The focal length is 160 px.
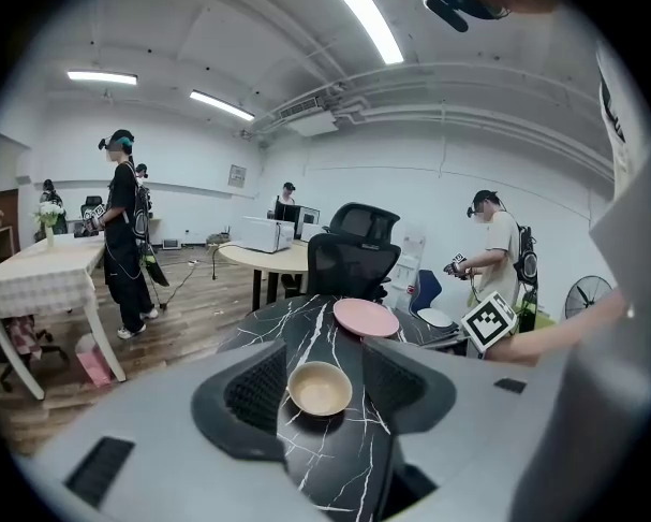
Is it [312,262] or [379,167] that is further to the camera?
[379,167]

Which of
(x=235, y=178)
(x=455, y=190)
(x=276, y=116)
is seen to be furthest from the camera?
(x=235, y=178)

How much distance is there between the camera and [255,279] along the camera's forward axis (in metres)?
1.49

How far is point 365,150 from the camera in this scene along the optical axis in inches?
95.14

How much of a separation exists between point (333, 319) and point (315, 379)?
0.904 ft

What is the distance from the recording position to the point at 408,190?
6.883 feet

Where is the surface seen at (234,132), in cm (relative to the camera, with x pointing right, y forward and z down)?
(-226.3, 311.7, -324.2)

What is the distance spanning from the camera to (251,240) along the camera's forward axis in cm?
119.1

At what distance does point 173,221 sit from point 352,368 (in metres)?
4.41

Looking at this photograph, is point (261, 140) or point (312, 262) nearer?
point (312, 262)

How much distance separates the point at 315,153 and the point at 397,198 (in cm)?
198.9

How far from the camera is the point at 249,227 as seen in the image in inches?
46.09

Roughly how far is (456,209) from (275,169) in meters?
4.00

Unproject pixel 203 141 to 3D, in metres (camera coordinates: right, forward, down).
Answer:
(-2.754, 2.644, -2.744)

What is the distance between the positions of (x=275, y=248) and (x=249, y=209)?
381.0 cm

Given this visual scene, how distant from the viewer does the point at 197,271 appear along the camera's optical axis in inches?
86.66

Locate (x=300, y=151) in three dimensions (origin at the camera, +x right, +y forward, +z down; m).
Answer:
(-0.544, 3.247, -2.465)

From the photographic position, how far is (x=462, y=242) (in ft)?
5.71

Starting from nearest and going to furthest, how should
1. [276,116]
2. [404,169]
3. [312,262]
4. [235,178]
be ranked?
[312,262]
[404,169]
[276,116]
[235,178]

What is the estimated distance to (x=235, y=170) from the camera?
356.7cm

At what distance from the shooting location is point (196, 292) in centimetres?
165.2

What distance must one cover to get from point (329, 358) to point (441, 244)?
220.3 centimetres

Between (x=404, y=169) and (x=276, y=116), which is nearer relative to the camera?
(x=404, y=169)
